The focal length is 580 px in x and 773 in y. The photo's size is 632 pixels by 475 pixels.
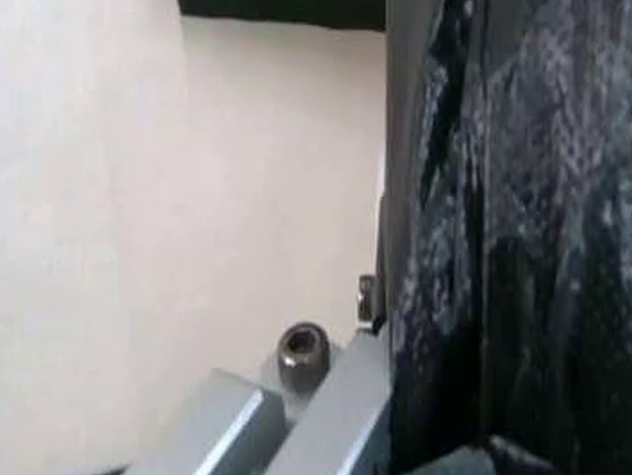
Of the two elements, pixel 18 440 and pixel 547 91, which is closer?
pixel 547 91

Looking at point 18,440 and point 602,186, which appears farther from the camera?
point 18,440

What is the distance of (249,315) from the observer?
520mm

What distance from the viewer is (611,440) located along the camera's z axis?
0.068 meters

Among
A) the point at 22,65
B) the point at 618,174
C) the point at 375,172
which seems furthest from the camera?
the point at 375,172

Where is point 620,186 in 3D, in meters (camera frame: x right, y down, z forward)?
(0.035, -0.004, 0.062)

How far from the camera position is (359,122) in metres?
0.440

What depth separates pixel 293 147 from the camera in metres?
0.438

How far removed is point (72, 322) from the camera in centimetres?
47.5

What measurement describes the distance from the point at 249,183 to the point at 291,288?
10.0 cm

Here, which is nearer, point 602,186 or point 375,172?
point 602,186

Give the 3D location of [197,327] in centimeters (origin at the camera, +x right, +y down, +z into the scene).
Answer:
(-9.6, 5.6, 51.3)

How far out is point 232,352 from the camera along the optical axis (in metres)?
0.541

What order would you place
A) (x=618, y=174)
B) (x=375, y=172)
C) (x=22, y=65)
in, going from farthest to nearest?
(x=375, y=172) → (x=22, y=65) → (x=618, y=174)

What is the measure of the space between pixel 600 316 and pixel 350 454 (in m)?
0.033

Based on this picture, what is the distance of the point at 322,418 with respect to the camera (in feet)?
0.258

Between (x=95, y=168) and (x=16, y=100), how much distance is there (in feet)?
0.185

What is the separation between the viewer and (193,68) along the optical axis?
38.6 cm

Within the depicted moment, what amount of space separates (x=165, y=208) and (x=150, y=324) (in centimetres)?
9.3

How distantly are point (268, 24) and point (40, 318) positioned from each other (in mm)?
240

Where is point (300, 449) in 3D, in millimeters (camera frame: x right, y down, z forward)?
(-1, 20, 75)

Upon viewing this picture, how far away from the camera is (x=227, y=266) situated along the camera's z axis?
1.594 ft
